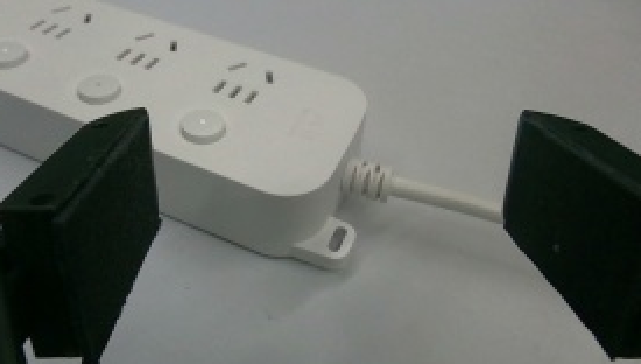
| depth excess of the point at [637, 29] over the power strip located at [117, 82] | 143 mm |
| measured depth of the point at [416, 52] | 275 mm |
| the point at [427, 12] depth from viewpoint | 307 mm |
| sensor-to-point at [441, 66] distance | 267 mm |
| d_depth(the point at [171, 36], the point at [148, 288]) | 43 mm |
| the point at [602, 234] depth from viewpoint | 84 mm |
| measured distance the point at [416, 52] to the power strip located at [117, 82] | 162 mm |
